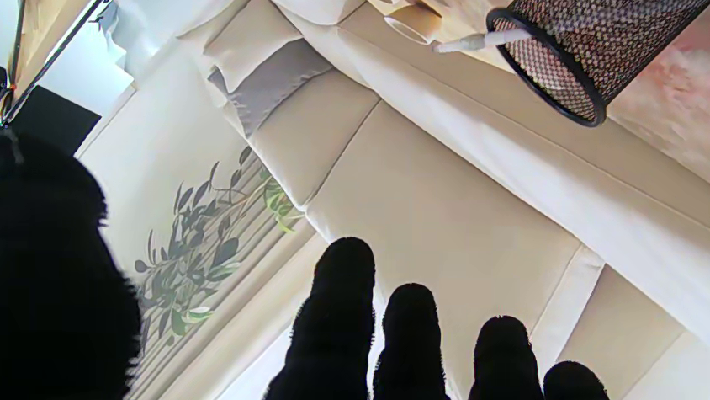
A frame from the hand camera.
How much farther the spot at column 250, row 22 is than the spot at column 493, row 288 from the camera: 19.2 inches.
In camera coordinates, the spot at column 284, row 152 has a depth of 30.9 inches.
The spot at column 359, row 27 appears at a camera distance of 33.0 inches.
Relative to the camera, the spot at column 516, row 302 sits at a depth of 19.3 inches.
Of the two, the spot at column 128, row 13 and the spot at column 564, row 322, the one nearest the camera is the spot at column 564, row 322.
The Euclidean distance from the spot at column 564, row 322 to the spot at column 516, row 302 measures 2.1 inches.
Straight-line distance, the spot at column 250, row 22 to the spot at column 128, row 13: 79.4 inches.
